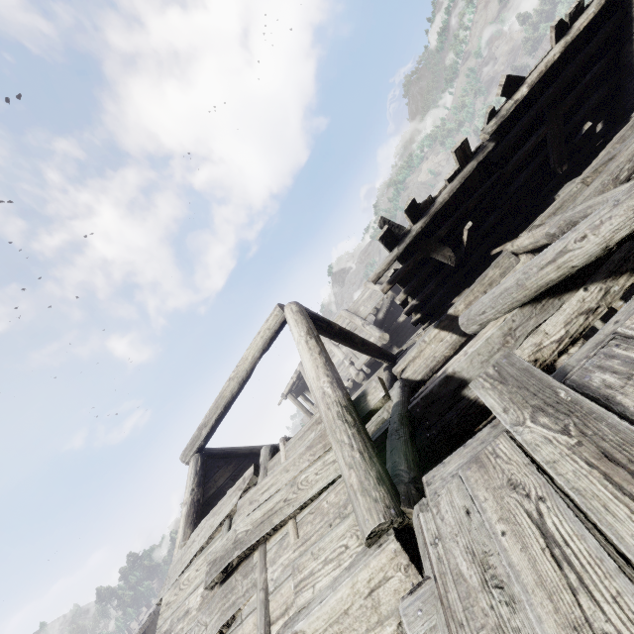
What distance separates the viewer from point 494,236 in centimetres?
927

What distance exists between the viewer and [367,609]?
8.74ft

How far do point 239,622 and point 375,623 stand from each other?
1.96m

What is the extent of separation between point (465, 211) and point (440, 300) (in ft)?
9.24

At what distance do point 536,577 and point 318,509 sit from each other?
8.33 feet

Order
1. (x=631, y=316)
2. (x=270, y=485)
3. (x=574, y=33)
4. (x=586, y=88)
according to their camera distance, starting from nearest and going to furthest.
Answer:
(x=631, y=316)
(x=270, y=485)
(x=574, y=33)
(x=586, y=88)

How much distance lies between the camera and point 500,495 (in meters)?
2.05

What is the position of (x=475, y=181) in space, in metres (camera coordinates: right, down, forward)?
(3.82, -3.27, 7.66)

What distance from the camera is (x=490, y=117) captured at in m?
6.74

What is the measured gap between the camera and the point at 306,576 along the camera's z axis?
3195mm

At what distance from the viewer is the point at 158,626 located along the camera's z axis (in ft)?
16.2

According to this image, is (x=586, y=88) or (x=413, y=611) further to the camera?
(x=586, y=88)

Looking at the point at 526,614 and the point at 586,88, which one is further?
the point at 586,88

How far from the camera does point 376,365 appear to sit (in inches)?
631

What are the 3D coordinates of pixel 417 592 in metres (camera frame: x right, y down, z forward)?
(0.68, 1.86, 2.14)

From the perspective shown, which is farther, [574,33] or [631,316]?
[574,33]

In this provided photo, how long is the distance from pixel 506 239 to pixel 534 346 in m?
6.71

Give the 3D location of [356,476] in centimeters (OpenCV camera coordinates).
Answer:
(38, 156, 309)

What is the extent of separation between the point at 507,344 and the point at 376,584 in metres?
3.44

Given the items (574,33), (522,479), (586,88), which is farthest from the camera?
(586,88)

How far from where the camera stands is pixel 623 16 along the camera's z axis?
666 centimetres

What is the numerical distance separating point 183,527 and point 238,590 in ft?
10.6

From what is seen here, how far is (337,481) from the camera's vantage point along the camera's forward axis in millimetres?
3713
